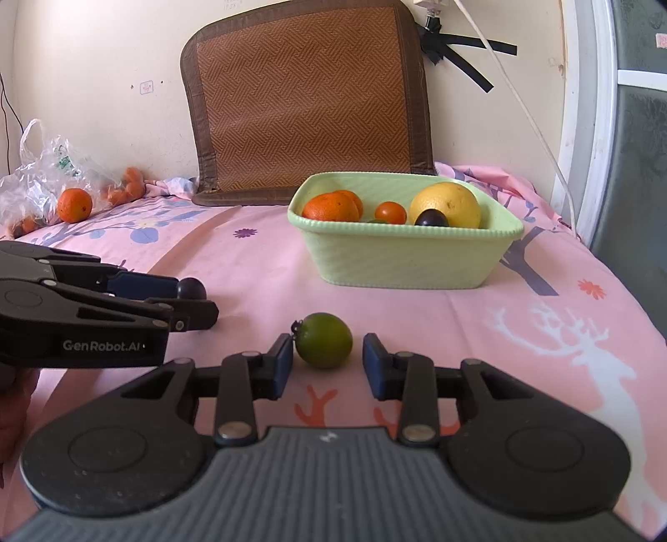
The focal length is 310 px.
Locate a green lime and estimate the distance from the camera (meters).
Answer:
(324,340), 0.133 meters

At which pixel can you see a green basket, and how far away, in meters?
(400, 261), 0.199 meters

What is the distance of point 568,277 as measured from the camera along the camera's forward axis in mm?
220

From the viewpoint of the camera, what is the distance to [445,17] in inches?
13.13

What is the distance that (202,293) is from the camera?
0.192m

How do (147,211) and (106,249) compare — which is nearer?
(106,249)

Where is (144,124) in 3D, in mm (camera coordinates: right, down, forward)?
(-348, -274, 478)

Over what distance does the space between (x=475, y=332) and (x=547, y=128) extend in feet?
1.482

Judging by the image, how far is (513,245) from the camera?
27.1 cm

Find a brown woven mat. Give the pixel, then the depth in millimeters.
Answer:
(309, 109), 423 millimeters

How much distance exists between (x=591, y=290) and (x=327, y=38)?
45.5 centimetres

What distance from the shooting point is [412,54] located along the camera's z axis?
0.360m

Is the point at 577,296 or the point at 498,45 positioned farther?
the point at 498,45

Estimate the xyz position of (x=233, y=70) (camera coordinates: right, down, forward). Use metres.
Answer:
(-0.146, -0.314, 0.408)

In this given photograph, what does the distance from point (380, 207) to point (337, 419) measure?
0.217 m

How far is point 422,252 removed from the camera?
19.2 centimetres

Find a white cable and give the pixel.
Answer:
(525,109)

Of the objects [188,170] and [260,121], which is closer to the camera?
[260,121]

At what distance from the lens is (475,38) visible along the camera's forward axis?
0.342m

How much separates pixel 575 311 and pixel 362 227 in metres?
0.178

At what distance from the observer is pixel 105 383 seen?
137mm
